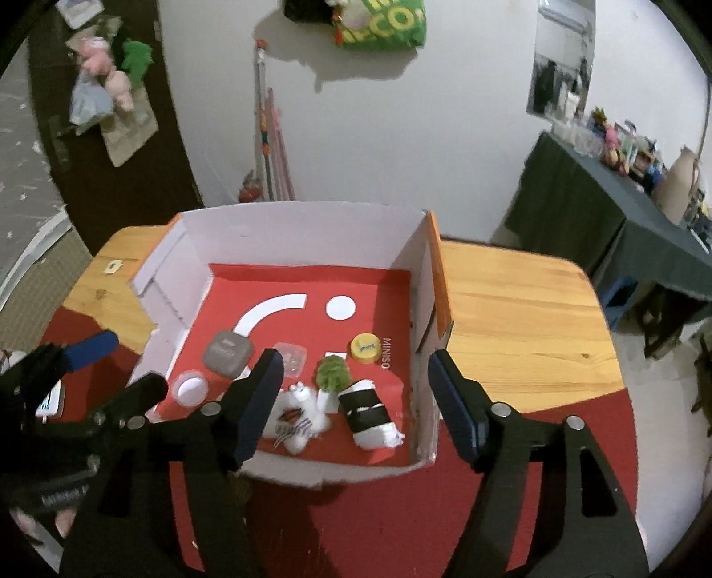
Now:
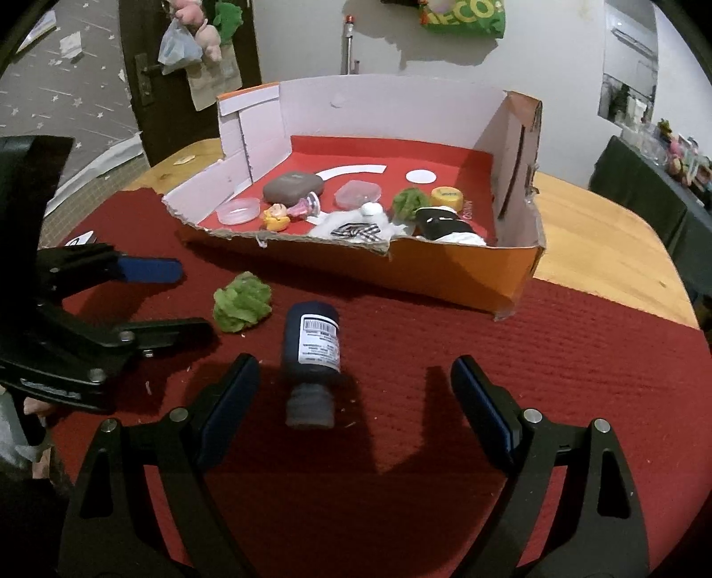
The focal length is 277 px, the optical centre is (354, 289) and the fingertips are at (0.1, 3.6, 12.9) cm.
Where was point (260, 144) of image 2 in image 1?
[182, 289]
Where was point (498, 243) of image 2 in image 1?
[413, 395]
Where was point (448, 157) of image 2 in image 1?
[366, 277]
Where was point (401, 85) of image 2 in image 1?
[308, 211]
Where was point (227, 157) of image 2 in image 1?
[158, 324]
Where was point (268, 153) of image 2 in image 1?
[192, 292]
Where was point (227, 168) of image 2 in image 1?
[162, 334]
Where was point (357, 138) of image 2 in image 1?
[273, 265]
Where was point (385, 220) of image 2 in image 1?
[313, 403]
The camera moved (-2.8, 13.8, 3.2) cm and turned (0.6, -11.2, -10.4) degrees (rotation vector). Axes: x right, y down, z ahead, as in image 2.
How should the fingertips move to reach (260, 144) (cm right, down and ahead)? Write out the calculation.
In image 1: (182, 289)
Lens distortion: too large to triangulate
Depth by eye: about 26.5 cm
Right of the camera: about -10.4 cm
Down from the camera: about -16.2 cm
Offset = (right, down, depth) - fingertips = (-10.4, -16.2, 26.5) - (0.1, 3.6, 12.9) = (-10.5, -19.8, 13.6) cm
Between the fingers? no
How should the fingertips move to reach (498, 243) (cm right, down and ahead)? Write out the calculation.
In image 1: (413, 395)
Lens distortion: too large to triangulate
Depth by eye: about 17.9 cm
Right of the camera: about 10.5 cm
Down from the camera: about -3.4 cm
Offset = (right, down, depth) - fingertips = (10.5, -3.4, 17.9) - (0.1, 3.6, 12.9) = (10.4, -7.0, 5.0) cm
Between the fingers? no
